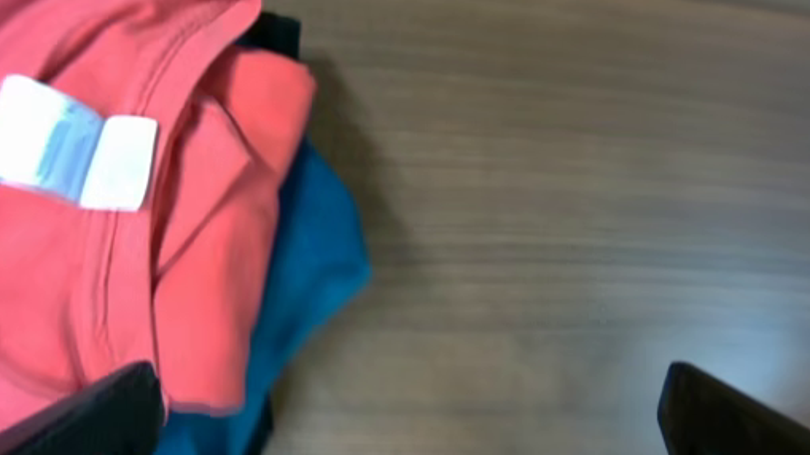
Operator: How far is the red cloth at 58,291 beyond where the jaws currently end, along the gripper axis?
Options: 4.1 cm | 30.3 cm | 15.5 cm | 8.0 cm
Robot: 8.0 cm
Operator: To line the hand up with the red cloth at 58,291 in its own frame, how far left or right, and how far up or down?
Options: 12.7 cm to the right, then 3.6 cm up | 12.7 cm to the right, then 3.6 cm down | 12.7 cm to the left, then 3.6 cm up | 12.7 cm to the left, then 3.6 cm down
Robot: 12.7 cm to the left, then 3.6 cm down
